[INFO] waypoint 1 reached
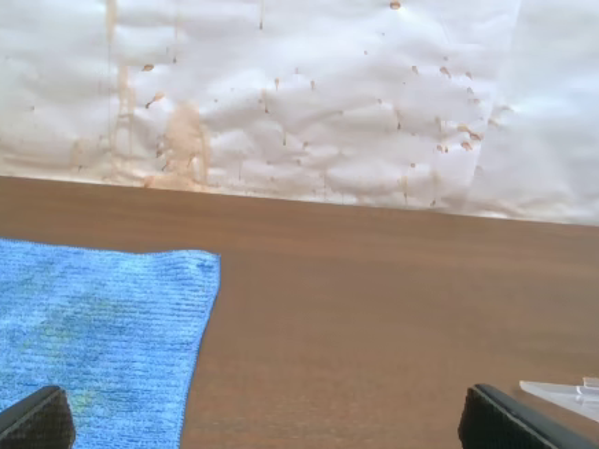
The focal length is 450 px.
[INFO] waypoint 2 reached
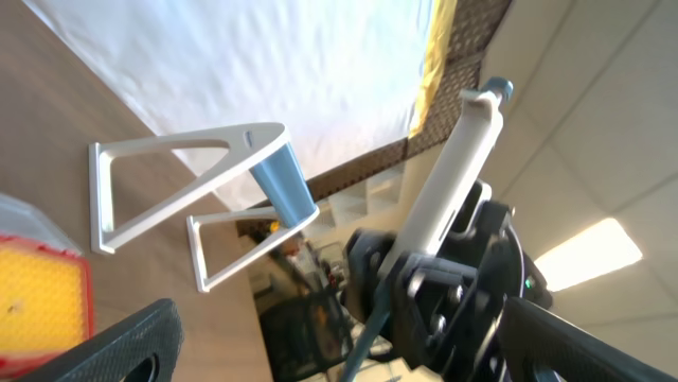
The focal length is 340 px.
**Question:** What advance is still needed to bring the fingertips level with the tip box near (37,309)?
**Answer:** 0.11 m

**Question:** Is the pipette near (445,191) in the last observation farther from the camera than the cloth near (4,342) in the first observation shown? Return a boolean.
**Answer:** false

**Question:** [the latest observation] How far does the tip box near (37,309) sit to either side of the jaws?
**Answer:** 0.23 m left

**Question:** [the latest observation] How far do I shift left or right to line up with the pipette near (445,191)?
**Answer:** 0.06 m right

